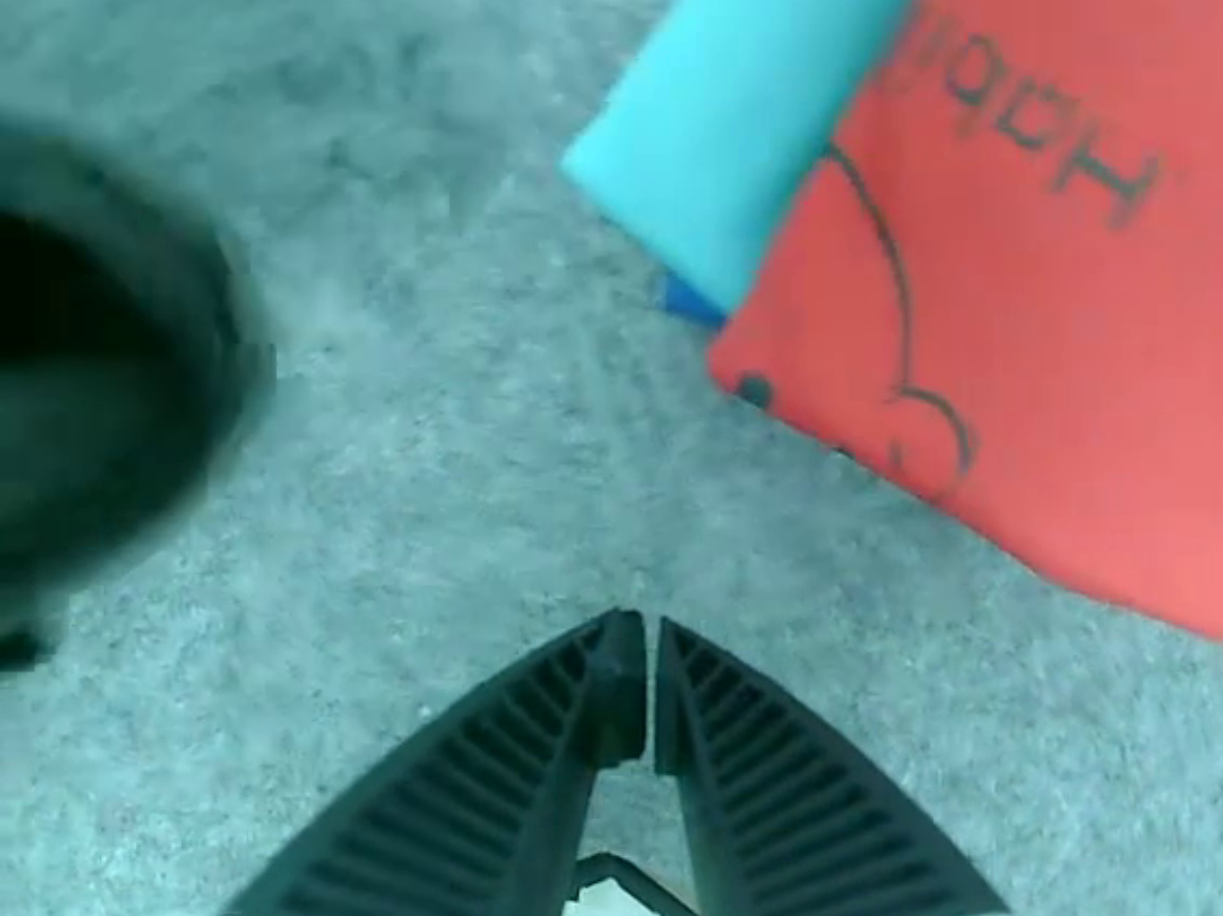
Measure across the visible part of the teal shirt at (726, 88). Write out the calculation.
Real span ≈ 4.3 cm
Endpoints: (644, 41), (822, 144)
Span in the image = √((822 - 644)² + (144 - 41)²) = 206 px
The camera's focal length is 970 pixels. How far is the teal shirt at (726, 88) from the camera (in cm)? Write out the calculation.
Depth = focal length · real span / span in the image = 970 · 4.3 / 206 = 20.2 cm
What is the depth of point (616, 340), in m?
0.247
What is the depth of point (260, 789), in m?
0.256
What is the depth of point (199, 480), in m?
0.246
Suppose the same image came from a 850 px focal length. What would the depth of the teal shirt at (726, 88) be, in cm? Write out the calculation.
Depth = focal length · real span / span in the image = 850 · 4.3 / 206 = 17.7 cm
